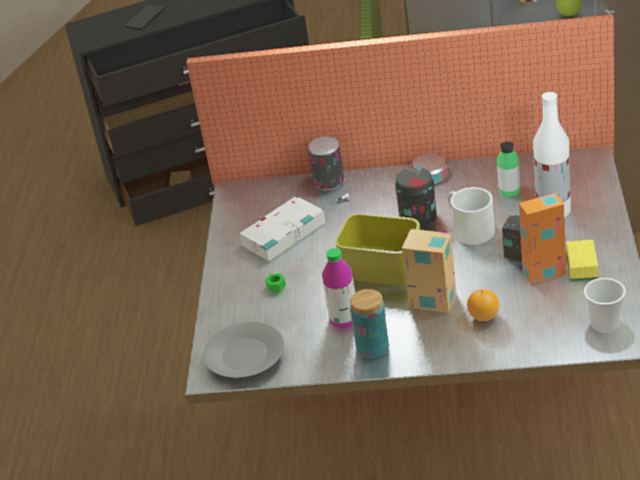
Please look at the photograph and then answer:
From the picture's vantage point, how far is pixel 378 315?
107.93 inches

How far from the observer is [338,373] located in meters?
2.785

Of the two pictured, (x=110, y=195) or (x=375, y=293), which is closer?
(x=375, y=293)

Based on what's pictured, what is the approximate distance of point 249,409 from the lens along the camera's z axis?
380.3 centimetres

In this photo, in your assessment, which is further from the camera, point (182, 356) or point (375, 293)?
point (182, 356)

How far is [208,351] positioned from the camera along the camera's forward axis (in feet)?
9.402

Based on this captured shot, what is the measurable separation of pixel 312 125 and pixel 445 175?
337mm

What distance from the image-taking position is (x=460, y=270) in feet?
9.818

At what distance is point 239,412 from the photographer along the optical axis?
379.9 cm

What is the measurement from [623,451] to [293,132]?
116.6 centimetres

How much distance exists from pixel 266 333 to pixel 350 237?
0.324 metres

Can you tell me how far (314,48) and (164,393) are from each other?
1.214 metres

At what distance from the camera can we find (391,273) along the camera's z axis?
9.727ft

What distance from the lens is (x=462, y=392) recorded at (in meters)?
3.747

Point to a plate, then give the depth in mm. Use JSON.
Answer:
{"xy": [243, 349], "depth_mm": 2875}

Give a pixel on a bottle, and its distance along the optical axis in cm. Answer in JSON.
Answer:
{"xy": [508, 170], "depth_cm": 313.5}

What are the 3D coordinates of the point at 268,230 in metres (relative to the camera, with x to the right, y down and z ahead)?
(-0.117, -0.022, 3.136)

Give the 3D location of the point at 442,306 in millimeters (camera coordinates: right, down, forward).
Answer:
(255, 138, 2881)

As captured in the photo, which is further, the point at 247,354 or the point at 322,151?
the point at 322,151
